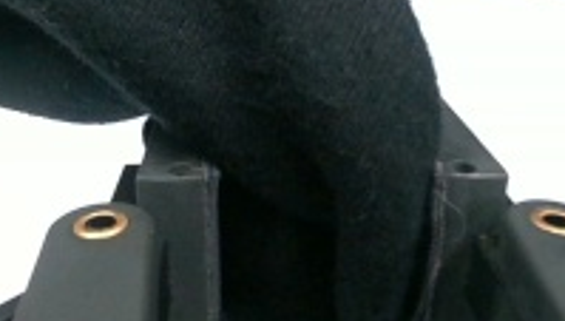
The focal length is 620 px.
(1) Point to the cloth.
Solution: (231, 44)
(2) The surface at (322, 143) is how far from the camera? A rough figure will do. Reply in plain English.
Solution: From where the picture was taken, the surface at (322, 143) is about 9 centimeters away.
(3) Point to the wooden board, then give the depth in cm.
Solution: I can't spot any wooden board.
